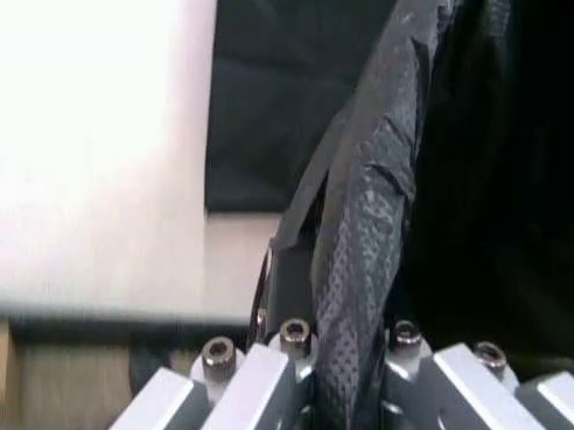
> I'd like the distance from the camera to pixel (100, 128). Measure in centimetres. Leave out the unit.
36.7
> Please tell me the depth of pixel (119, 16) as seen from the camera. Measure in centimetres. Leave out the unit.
32.4
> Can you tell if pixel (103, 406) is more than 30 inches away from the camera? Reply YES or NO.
NO
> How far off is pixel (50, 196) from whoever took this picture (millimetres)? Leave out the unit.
387
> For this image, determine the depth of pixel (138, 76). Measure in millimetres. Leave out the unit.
352
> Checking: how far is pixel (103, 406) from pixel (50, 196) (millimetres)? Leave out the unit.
193
